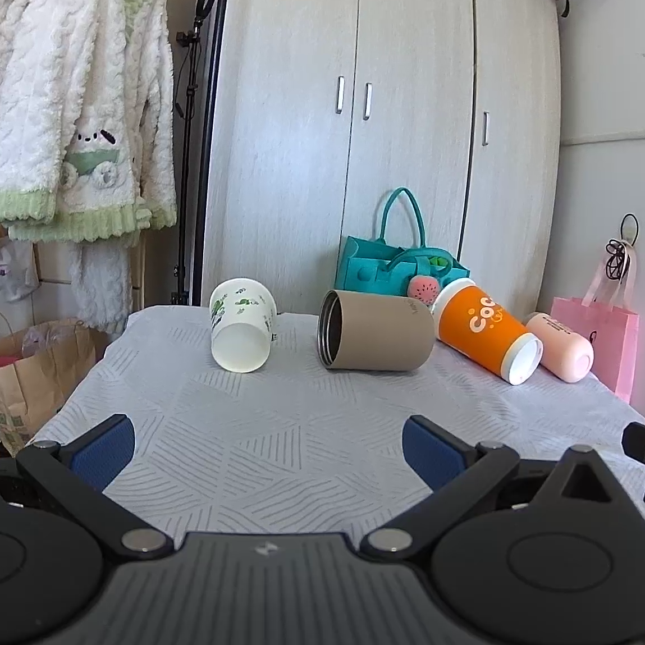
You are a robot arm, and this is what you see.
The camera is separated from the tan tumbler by 0.37 m.
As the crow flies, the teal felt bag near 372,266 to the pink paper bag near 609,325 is 0.62 m.
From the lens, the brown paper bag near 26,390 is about 0.85 m away.
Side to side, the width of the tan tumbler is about 0.07 m.
